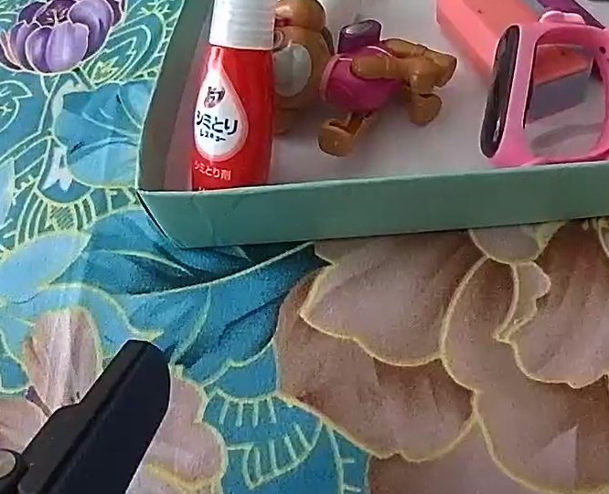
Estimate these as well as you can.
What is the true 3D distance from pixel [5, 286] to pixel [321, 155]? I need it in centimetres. 12.6
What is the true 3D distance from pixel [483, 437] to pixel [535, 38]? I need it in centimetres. 12.0
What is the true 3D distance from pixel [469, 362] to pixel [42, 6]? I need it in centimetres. 30.5
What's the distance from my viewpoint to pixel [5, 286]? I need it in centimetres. 18.6
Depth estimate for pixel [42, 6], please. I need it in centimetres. 29.1
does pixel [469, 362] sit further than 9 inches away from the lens no
